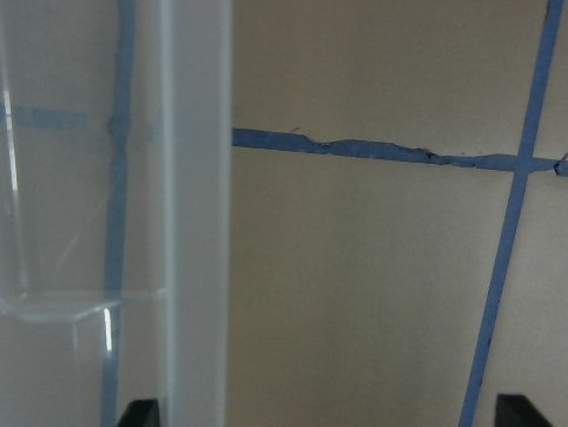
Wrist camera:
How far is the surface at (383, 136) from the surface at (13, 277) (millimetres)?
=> Approximately 225 millimetres.
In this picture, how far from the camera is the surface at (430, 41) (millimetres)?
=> Approximately 304 millimetres.
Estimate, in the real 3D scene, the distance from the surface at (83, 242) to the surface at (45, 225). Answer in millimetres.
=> Approximately 22 millimetres.
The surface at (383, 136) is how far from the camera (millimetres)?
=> Approximately 315 millimetres.
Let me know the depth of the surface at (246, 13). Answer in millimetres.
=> Approximately 287 millimetres.
